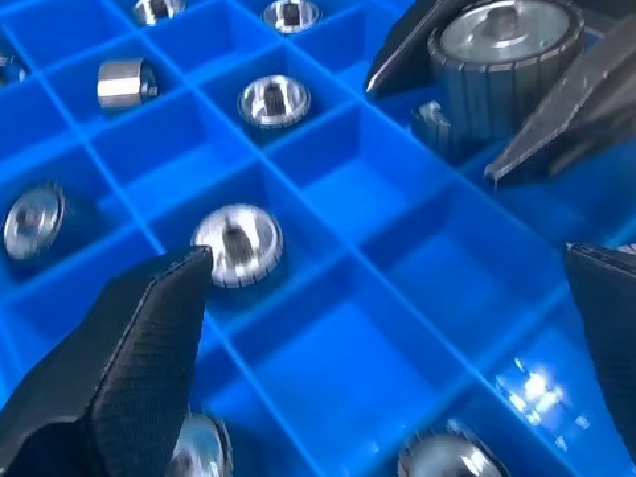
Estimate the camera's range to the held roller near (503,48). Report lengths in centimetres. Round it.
12
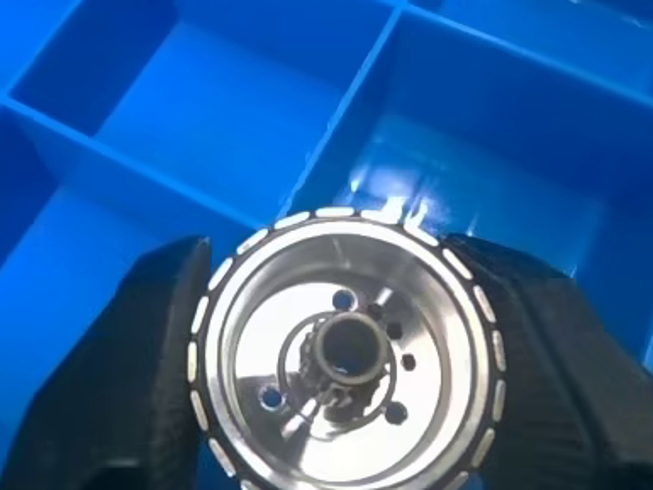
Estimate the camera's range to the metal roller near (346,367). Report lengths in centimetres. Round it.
8
